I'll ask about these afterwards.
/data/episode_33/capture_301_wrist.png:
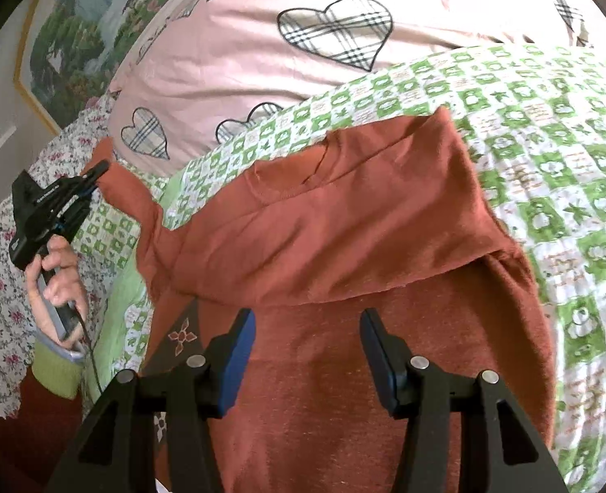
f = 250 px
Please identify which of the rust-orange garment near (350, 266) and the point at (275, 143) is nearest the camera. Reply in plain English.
Pretty sure it's the rust-orange garment near (350, 266).
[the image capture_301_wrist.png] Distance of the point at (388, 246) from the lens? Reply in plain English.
20.1 cm.
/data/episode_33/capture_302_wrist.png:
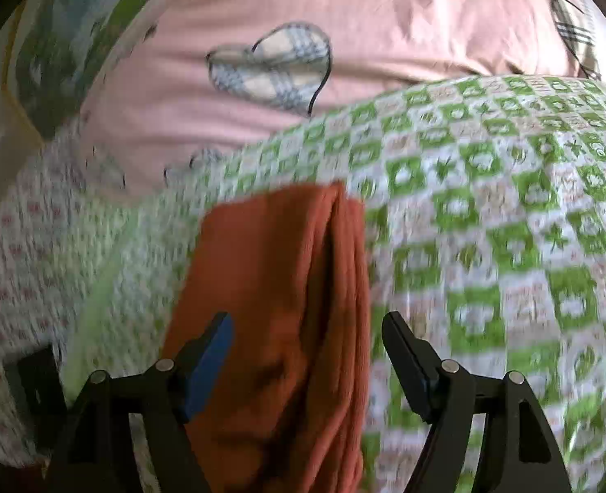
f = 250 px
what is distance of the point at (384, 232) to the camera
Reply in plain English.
Somewhere near 20.8 cm.
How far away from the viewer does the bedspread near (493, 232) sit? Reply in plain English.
Close to 14.8 cm.
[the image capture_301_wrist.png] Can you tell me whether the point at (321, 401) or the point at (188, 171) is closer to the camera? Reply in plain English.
Should be the point at (321, 401).
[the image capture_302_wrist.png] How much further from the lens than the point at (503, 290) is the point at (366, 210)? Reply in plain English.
It's 10.5 cm farther away.
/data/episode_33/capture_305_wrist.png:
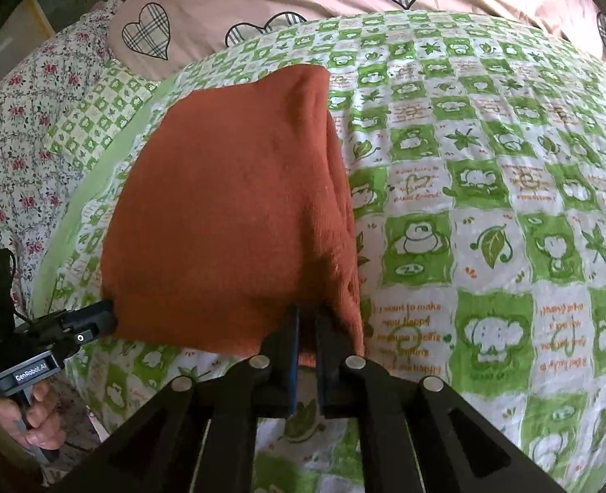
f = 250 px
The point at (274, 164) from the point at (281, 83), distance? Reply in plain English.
13.1 cm or so.
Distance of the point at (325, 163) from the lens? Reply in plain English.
15.4 cm or so.
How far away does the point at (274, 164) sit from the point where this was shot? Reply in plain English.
Estimated at 15.6 cm.
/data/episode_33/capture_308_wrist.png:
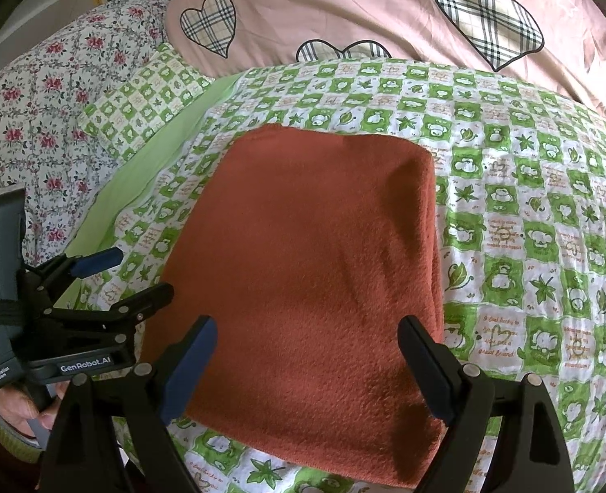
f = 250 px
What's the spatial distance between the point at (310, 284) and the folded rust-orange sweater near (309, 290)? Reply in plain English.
Around 0.4 cm.
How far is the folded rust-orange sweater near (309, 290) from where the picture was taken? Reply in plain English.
The camera is 16.6 cm from the folded rust-orange sweater near (309, 290).
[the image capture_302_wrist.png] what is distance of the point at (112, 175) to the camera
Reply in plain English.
Looks like 56.1 cm.
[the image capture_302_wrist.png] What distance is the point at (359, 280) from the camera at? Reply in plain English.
It's roughly 16.9 cm from the lens.
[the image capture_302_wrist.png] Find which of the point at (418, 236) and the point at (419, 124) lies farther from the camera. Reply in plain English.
The point at (419, 124), it's more distant.
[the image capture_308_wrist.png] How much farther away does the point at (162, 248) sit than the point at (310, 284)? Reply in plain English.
By about 11.8 cm.
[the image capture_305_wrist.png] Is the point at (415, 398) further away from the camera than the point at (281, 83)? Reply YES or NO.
NO
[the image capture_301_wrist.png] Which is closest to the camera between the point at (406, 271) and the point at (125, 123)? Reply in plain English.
The point at (406, 271) is closer.
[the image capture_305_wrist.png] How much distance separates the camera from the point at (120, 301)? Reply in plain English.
Roughly 16.2 cm.
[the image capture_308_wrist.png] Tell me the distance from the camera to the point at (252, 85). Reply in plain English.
It's about 45.6 cm away.
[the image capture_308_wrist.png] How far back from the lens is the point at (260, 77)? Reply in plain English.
The depth is 46.0 cm.
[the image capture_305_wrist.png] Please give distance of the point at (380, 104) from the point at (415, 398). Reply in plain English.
About 24.8 cm, straight-line.
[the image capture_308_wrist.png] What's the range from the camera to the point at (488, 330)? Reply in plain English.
Depth: 13.7 cm.
